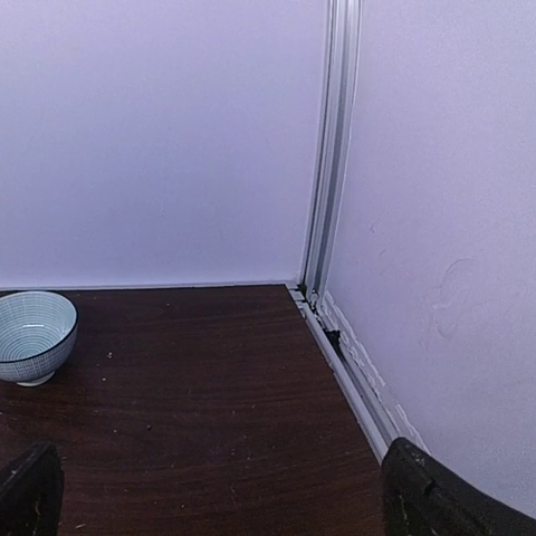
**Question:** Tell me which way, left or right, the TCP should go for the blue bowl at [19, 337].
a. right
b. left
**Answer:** b.

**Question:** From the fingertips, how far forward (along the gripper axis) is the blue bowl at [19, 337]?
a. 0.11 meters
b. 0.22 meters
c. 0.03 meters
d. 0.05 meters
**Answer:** b.

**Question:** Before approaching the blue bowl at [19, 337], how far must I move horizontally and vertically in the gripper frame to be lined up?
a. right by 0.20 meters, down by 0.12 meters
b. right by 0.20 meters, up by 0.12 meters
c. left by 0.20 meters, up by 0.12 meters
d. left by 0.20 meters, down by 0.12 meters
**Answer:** d.

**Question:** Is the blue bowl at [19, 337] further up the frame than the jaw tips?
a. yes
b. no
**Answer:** a.

